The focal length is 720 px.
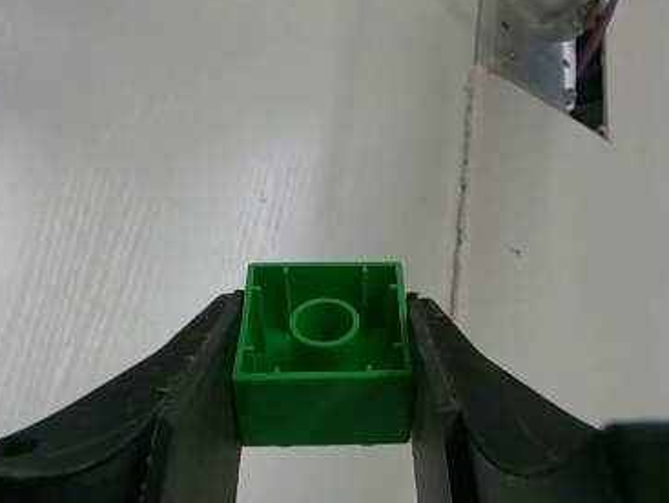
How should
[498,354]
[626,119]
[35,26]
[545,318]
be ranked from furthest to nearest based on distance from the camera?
1. [626,119]
2. [545,318]
3. [498,354]
4. [35,26]

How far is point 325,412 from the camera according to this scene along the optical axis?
13.2 cm

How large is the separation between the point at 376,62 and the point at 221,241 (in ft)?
0.51

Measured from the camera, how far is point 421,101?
43.2cm

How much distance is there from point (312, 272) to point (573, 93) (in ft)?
1.40

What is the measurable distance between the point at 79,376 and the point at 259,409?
18.3 centimetres

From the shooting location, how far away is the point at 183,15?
35.6cm

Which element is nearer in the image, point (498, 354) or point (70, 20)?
point (70, 20)

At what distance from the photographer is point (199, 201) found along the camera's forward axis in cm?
33.6

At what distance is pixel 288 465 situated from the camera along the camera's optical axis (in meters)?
0.33

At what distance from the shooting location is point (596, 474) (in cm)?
4.1

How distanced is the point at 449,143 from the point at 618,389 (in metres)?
0.19

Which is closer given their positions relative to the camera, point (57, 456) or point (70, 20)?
point (57, 456)

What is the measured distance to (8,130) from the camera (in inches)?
11.71

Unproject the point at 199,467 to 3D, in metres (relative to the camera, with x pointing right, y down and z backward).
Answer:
(-0.019, 0.030, -0.101)

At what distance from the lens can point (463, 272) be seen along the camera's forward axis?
16.13 inches

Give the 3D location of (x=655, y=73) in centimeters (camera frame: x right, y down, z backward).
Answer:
(27.2, -15.1, -58.9)

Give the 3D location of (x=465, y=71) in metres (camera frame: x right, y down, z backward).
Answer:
(0.086, -0.118, -0.461)

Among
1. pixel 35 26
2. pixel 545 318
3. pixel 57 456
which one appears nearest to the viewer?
pixel 57 456

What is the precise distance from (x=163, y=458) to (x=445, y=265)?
0.34 m

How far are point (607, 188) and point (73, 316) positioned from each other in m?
0.38

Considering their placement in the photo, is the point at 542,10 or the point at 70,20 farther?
the point at 542,10

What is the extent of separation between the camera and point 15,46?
308 millimetres
